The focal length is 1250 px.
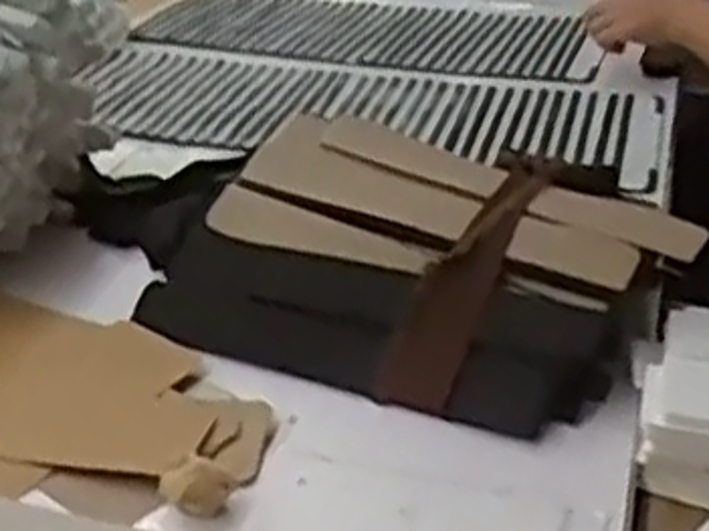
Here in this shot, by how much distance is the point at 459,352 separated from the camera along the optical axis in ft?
2.341

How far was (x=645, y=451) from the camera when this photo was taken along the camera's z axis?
66.4 centimetres

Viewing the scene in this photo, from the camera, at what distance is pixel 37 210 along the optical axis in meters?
0.878

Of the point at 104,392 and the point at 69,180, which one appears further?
the point at 69,180

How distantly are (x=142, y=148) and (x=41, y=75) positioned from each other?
0.267 metres

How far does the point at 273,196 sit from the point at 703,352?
0.909 ft

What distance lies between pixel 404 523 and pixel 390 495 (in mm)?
24

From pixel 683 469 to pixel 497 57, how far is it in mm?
766

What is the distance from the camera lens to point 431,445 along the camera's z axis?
678mm

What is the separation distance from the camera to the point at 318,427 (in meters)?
0.690

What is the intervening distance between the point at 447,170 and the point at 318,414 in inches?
7.64

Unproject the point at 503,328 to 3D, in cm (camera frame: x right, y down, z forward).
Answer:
(8.3, 3.5, 71.3)

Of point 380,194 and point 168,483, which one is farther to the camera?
point 380,194

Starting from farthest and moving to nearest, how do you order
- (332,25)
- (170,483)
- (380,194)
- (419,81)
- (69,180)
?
1. (332,25)
2. (419,81)
3. (69,180)
4. (380,194)
5. (170,483)

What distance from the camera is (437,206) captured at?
78.0cm

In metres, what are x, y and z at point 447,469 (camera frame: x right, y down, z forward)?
(0.048, 0.106, 0.662)

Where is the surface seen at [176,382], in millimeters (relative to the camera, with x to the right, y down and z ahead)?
(-103, 68, 719)

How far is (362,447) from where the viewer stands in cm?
67.8

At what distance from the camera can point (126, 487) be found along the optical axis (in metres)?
0.620

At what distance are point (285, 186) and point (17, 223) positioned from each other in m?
0.202

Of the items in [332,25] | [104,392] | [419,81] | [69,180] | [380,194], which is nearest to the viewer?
[104,392]

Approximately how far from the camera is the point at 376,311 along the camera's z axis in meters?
0.743

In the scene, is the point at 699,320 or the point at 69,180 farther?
the point at 69,180
